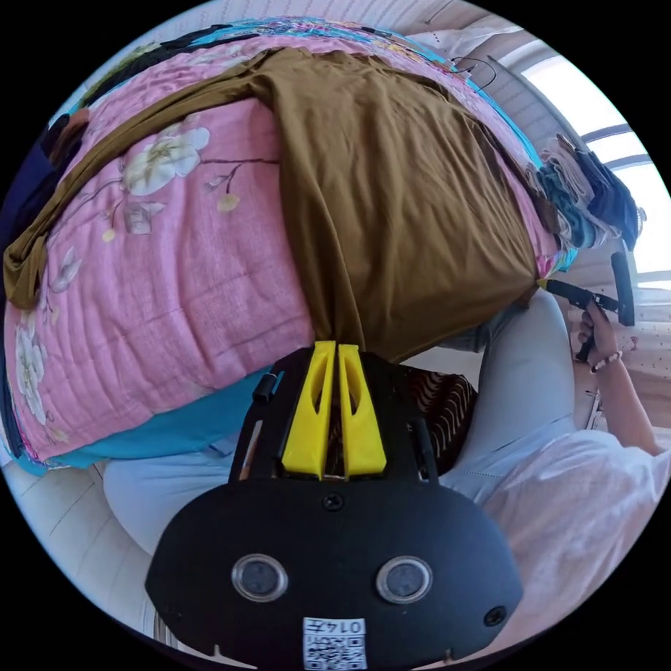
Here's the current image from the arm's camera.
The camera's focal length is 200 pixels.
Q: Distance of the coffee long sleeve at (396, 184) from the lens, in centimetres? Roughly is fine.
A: 18 centimetres.
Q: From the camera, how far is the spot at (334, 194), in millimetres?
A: 160 millimetres.
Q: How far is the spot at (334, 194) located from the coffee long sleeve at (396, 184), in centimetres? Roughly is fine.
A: 8 centimetres.
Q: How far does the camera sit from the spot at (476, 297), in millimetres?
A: 229 millimetres.
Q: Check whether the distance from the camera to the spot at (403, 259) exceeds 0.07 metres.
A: Yep.
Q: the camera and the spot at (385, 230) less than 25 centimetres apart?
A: Yep.
